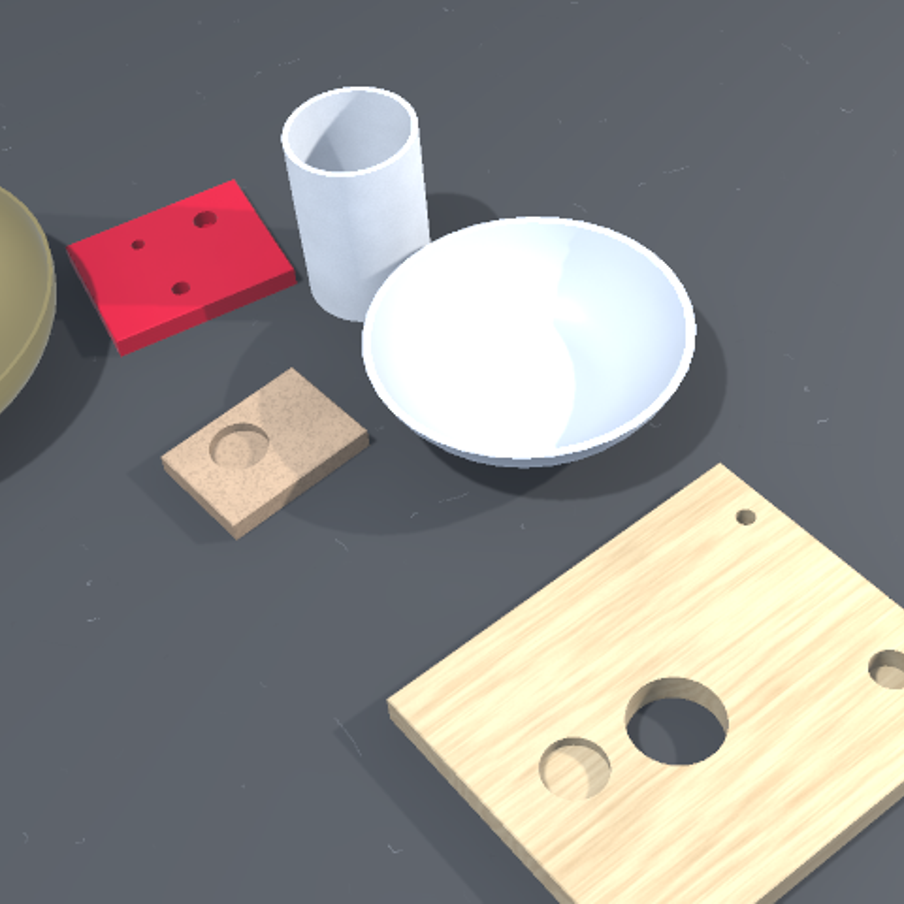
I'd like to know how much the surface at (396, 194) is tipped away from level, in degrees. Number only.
90
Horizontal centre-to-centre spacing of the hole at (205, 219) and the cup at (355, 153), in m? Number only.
0.07
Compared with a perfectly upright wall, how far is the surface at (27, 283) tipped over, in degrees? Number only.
51
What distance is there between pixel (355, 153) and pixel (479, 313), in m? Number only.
0.08
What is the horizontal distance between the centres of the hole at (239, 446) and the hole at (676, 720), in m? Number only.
0.18
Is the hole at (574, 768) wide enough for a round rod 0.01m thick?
yes
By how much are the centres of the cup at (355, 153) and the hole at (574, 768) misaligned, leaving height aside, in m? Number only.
0.23
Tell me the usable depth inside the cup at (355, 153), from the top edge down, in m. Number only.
0.06
